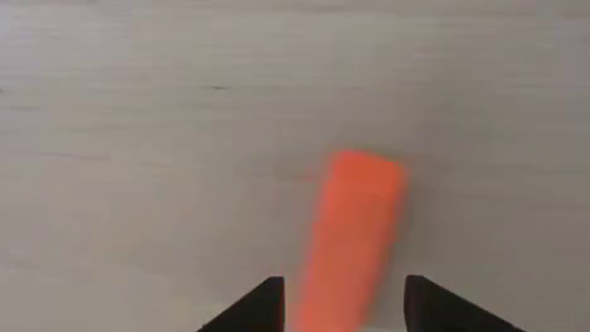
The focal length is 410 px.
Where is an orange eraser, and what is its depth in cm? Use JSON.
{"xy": [364, 184], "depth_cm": 11.9}
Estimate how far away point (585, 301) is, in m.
0.118
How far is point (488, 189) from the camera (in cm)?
11.4
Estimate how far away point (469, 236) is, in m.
0.119
